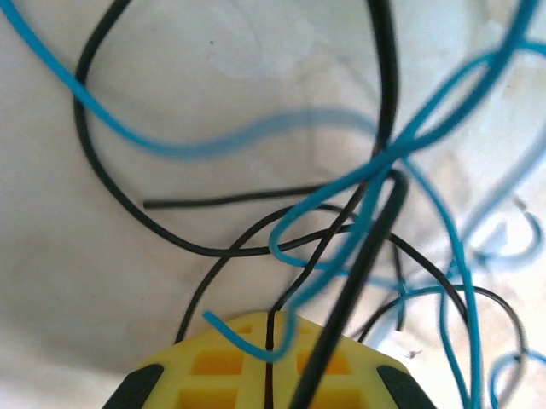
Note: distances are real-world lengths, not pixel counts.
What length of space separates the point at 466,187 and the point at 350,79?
0.051 metres

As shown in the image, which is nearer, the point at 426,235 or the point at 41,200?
the point at 41,200

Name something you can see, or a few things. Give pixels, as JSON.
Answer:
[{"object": "thin black cable", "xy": [315, 254]}, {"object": "blue cable", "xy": [171, 146]}]

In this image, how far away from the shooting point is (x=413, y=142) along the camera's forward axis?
0.268ft

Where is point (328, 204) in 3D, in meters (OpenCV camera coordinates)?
(0.015, -0.001, 0.083)

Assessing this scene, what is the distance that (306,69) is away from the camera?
0.070m

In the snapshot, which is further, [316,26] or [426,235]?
[426,235]

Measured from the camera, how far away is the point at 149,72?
0.061 meters

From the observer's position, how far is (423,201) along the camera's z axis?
0.094 meters

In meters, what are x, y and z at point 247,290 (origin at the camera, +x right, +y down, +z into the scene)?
(-0.005, 0.021, 0.085)

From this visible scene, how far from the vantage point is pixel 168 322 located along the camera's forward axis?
81mm

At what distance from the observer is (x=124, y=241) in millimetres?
70

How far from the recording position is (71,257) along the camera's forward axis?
0.068 metres

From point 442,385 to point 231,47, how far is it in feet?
0.478

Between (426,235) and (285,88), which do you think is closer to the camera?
(285,88)

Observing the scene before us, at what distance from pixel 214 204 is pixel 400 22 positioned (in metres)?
0.057

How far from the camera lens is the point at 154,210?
7.0cm
